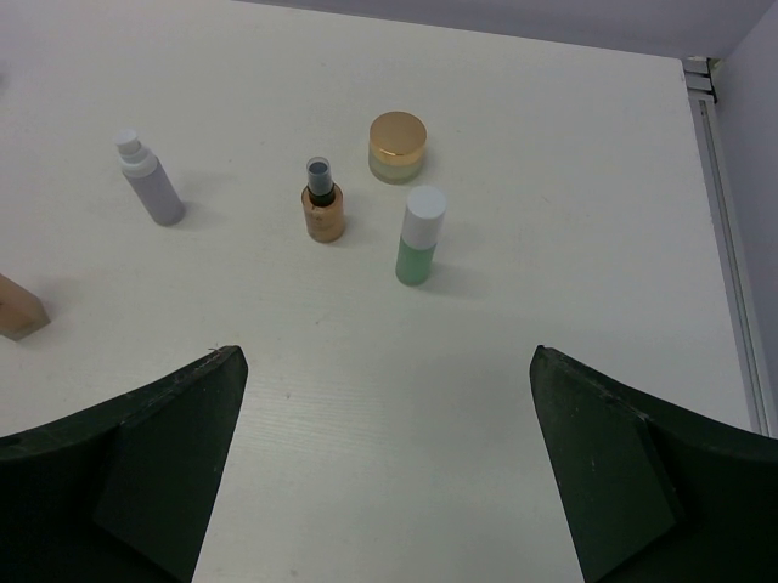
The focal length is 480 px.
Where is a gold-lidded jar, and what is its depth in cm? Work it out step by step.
Pixel: (398, 132)
Opposite edges: (395, 184), (399, 112)
Size in the image = sqrt((399 - 395)^2 + (184 - 112)^2) = 72 px
Real size: about 6.9 cm
Distance from the camera = focal length * real size / size in the image = 480 * 6.9 / 72 = 46.0 cm
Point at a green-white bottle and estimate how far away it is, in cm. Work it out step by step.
Pixel: (426, 207)
Opposite edges: (401, 232), (437, 238)
Size in the image = sqrt((437 - 401)^2 + (238 - 232)^2) = 36 px
Real size: about 2.8 cm
Distance from the camera = focal length * real size / size in the image = 480 * 2.8 / 36 = 37.3 cm
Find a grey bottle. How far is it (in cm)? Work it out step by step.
Pixel: (141, 167)
Opposite edges: (133, 187), (164, 167)
Size in the image = sqrt((164 - 133)^2 + (187 - 167)^2) = 37 px
Real size: about 3.0 cm
Distance from the camera = focal length * real size / size in the image = 480 * 3.0 / 37 = 38.9 cm
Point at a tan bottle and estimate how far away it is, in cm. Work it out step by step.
Pixel: (322, 194)
Opposite edges: (301, 202), (341, 197)
Size in the image = sqrt((341 - 301)^2 + (202 - 197)^2) = 40 px
Real size: about 3.5 cm
Distance from the camera = focal length * real size / size in the image = 480 * 3.5 / 40 = 42.0 cm
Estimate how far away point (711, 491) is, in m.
0.064
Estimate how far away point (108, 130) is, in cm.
49.9
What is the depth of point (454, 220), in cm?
47.7
